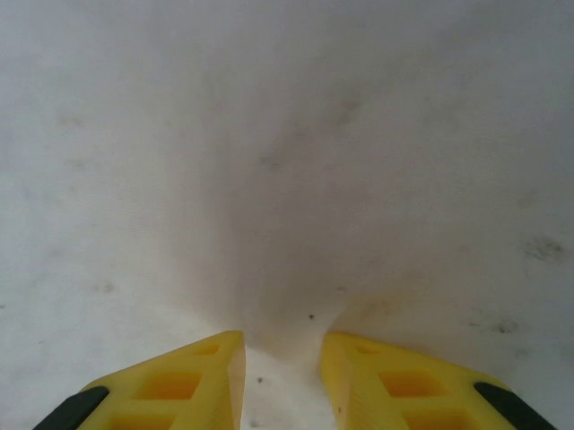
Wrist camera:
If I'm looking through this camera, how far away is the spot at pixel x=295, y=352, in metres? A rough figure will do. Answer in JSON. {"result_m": 0.10}
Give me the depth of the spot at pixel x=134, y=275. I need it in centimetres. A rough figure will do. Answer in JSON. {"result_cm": 11}
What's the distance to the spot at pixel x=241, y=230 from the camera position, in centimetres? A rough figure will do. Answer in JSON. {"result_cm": 9}
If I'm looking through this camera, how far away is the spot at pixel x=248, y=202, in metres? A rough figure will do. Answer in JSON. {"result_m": 0.09}
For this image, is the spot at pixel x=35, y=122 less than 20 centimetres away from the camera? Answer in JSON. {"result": true}
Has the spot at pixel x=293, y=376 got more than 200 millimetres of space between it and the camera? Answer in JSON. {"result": false}
